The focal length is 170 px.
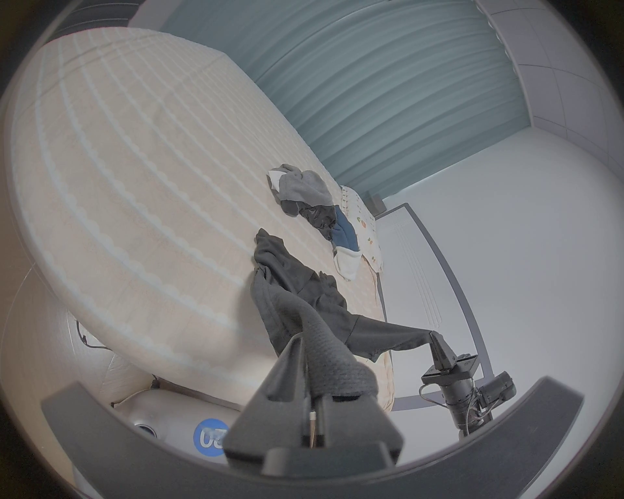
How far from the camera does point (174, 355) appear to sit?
160 millimetres

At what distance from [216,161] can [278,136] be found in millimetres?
540

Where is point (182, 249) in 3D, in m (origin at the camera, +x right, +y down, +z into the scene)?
(-0.203, 0.001, 0.227)

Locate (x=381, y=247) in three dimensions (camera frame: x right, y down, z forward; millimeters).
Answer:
(538, -15, 1234)

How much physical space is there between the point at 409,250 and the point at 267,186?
997 mm

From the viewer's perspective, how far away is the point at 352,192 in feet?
4.26

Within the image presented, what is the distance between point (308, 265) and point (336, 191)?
2.841 ft

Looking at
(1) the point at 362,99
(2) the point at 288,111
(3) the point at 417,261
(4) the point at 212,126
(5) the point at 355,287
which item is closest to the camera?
(4) the point at 212,126

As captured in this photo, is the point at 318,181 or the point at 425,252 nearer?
the point at 318,181

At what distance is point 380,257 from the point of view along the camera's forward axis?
42.22 inches

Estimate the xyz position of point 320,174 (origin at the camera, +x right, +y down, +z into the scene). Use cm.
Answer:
(6.6, -49.7, 107.3)

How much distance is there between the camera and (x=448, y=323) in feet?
1.97

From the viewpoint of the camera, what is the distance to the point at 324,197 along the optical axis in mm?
548

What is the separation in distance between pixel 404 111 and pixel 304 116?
35.65 inches

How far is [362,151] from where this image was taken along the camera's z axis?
1.44 m

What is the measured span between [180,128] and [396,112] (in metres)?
1.64

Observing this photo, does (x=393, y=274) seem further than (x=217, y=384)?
Yes

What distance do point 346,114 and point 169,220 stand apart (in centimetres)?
160.2

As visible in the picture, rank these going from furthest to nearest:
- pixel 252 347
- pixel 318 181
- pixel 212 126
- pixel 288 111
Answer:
pixel 288 111 → pixel 318 181 → pixel 212 126 → pixel 252 347

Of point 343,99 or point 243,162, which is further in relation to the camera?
point 343,99

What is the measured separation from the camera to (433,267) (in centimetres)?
85.0

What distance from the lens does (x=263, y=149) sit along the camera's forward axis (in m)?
0.57

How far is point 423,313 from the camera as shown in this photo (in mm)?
722
